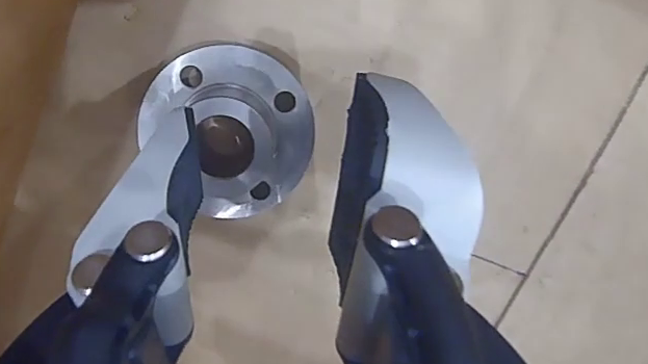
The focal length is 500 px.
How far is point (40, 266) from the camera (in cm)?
17.7
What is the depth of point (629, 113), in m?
0.16
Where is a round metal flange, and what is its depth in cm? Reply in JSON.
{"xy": [252, 109], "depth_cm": 14.8}
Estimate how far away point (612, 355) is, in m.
0.18
